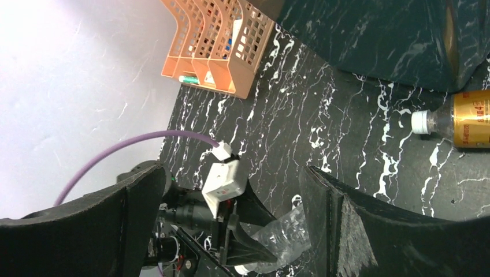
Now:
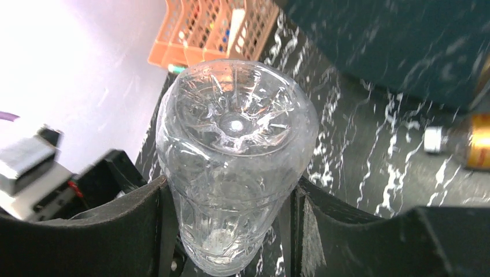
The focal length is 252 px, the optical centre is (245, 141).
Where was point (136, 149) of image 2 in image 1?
[155, 157]
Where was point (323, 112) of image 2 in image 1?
[320, 106]
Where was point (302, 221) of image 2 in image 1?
on the gripper
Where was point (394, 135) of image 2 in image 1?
[388, 123]
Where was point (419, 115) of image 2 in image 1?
[410, 101]
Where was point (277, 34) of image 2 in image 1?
[276, 38]
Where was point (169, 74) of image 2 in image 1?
[181, 86]
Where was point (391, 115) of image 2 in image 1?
[383, 104]
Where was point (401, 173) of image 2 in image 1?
[395, 160]
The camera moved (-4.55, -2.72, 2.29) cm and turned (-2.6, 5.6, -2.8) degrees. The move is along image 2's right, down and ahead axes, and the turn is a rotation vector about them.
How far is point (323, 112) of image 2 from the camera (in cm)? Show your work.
Match in image 1: (320, 106)
Lens distortion: small
Corrected for the turn = (320, 106) rotated by (2.6, -5.6, 2.8) degrees = (296, 98)
Parallax in x = 296 - 323 = -27 px
Pixels from centre = 296 - 245 = 51 px
Depth = (focal length * move right - pixels from centre * move ahead) / parallax = (252 * (-4.55) - 51 * 2.29) / (-27) = (-1146.6 - 116.79) / (-27) = -1263.39 / (-27) = 46.8 cm
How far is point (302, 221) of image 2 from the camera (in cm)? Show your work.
Match in image 1: it moves with the camera, so can't triangulate
Depth ≈ 8.7 cm
